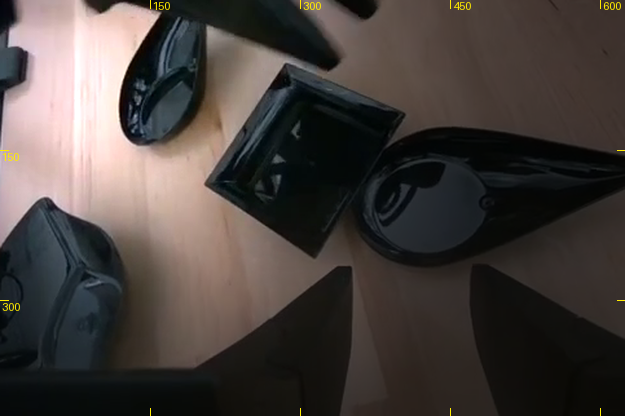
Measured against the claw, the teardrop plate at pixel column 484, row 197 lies right.
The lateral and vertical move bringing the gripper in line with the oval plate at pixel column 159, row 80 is twelve centimetres to the left and four centimetres up.
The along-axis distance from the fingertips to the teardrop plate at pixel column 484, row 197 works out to four centimetres.
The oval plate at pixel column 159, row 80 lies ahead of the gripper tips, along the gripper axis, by twelve centimetres.
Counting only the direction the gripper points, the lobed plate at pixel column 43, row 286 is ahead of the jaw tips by five centimetres.
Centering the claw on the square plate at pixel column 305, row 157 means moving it four centimetres to the left and two centimetres up.
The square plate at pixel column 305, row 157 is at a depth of seventeen centimetres.
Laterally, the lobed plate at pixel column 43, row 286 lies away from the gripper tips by fifteen centimetres to the left.
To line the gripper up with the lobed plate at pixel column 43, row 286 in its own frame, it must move three centimetres down.
